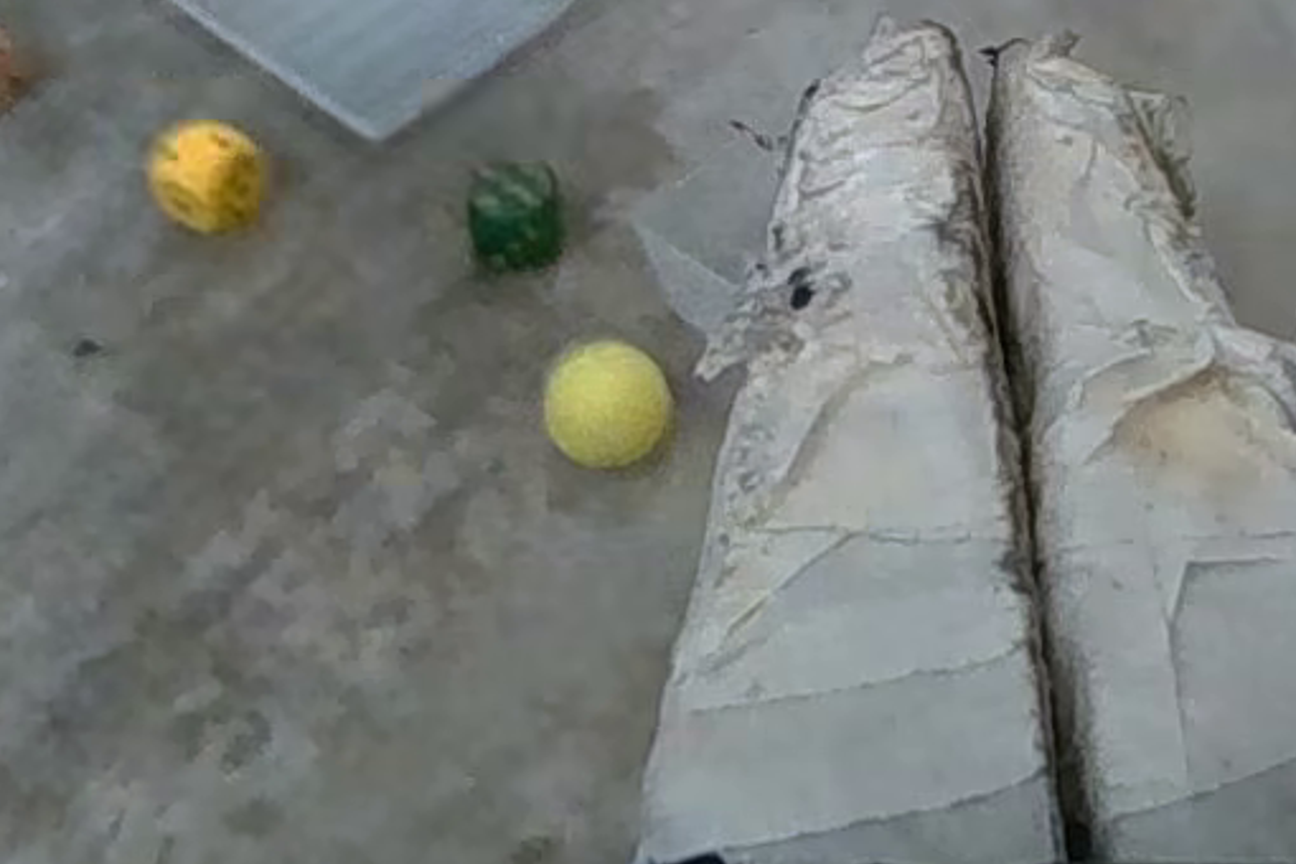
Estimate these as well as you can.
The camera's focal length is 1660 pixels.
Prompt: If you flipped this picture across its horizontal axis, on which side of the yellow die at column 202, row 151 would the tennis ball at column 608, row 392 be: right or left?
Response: right

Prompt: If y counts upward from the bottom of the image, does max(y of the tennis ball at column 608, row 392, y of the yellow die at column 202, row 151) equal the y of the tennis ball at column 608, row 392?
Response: no

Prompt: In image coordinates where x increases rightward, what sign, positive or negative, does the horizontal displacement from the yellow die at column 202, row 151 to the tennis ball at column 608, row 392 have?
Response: positive

